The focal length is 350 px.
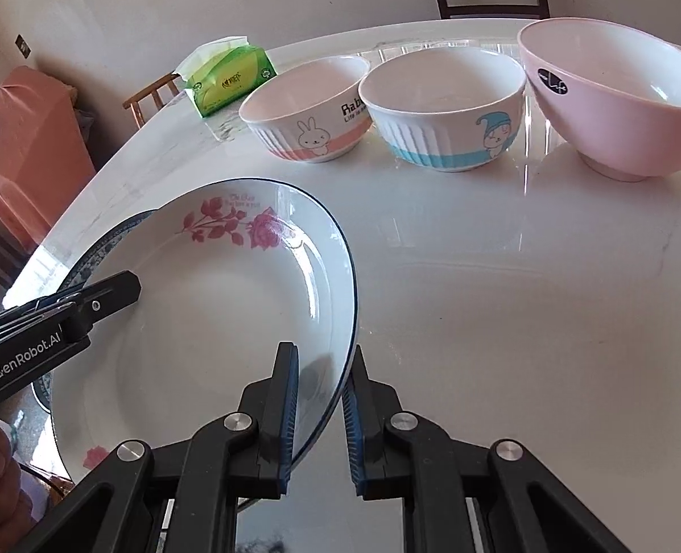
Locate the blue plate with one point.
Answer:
(100, 248)

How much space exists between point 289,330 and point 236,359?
0.03 meters

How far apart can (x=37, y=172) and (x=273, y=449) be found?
91.08 inches

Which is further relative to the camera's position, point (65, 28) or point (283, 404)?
point (65, 28)

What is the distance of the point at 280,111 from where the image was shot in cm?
29.7

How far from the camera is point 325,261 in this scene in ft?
0.48

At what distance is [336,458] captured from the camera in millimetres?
146

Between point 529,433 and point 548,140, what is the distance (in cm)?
21.1

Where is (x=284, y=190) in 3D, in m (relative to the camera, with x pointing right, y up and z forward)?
(-0.027, 0.041, 0.163)

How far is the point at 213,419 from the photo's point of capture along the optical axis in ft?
0.46

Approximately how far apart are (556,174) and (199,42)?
155.1cm

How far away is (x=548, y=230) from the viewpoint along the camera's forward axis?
179 millimetres

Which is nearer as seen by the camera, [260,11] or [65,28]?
[260,11]

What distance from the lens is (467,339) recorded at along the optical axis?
16.0 cm

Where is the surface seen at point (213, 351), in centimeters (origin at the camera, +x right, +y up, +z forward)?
(-6.2, -3.7, 16.0)

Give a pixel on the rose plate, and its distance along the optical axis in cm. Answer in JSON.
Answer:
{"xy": [215, 333], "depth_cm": 16.5}

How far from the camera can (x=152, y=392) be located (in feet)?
0.49

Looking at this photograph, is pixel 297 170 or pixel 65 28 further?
pixel 65 28

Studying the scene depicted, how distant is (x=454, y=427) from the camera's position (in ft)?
0.45
